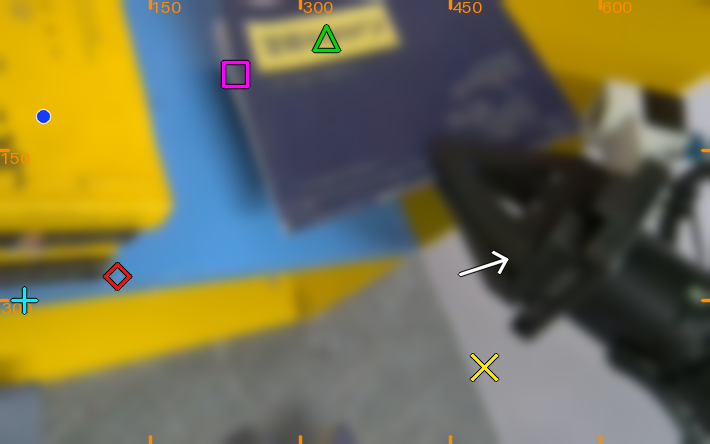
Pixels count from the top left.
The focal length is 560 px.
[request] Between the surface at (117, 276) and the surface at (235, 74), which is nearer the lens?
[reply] the surface at (117, 276)
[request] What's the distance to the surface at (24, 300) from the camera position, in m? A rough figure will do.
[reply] 0.20 m
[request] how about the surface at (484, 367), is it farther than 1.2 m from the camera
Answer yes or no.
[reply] no
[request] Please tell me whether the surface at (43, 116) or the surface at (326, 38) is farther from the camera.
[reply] the surface at (326, 38)
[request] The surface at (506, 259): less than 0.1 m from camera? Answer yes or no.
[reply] no
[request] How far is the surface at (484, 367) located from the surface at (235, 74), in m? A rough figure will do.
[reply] 0.57 m
